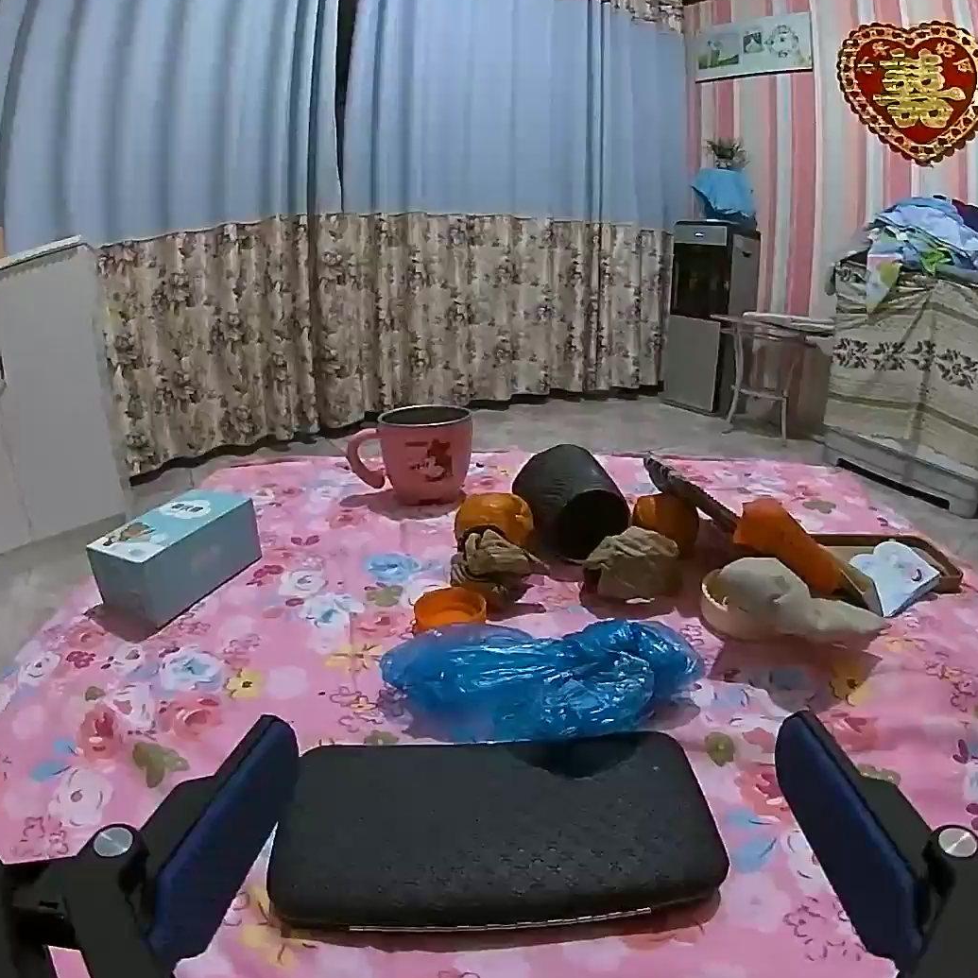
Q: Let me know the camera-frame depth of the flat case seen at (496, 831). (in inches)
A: 7 inches
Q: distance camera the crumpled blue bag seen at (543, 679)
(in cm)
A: 23 centimeters
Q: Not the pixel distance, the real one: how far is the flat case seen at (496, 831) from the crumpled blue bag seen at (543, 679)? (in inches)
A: 3 inches
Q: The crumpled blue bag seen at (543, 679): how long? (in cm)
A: 14 centimeters
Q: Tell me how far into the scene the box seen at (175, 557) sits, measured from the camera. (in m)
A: 0.31 meters
